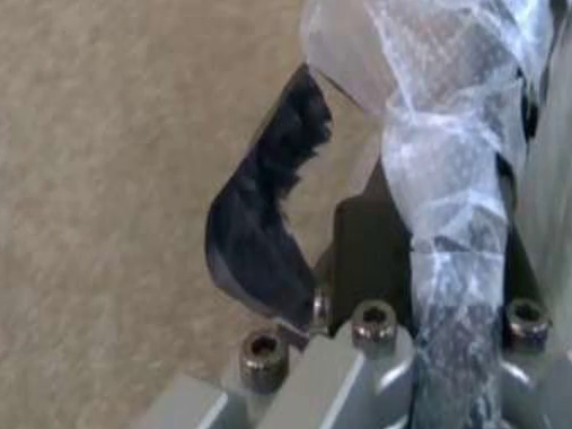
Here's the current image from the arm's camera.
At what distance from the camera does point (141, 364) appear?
about 39.4 centimetres
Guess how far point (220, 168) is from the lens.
about 43.1 centimetres
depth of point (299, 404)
about 7.9 centimetres
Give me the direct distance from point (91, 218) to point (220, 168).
about 9.4 centimetres
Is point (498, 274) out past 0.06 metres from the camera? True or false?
true
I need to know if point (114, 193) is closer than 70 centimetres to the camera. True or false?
true
